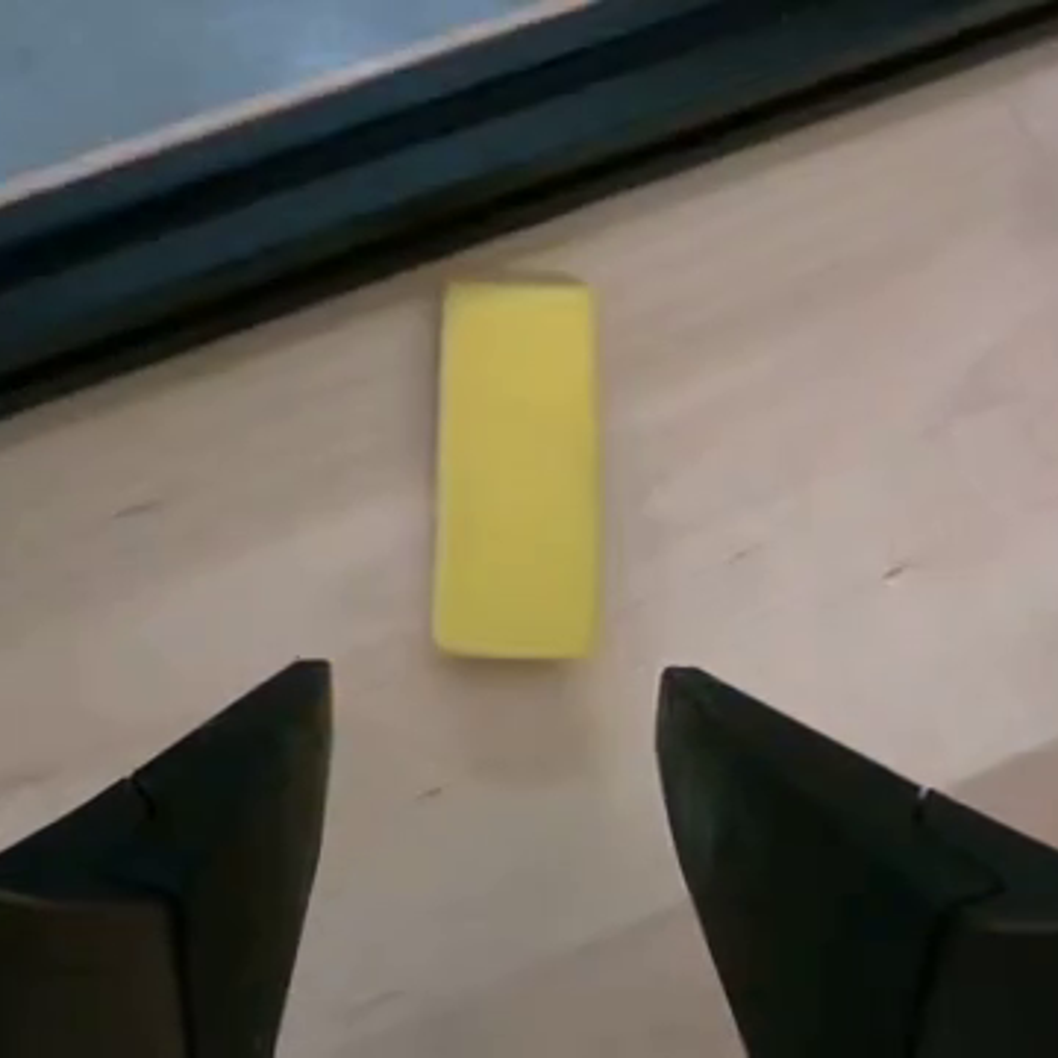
Q: So how long's the small plain yellow block at pixel (515, 465)? Round it.
A: 0.05 meters
Q: How far apart are the small plain yellow block at pixel (515, 465) and the black rail at pixel (42, 280) in real space, point to point? Round it.
A: 0.07 meters
Q: To pick up the small plain yellow block at pixel (515, 465), how wide is it across? Round it.
A: 0.02 meters
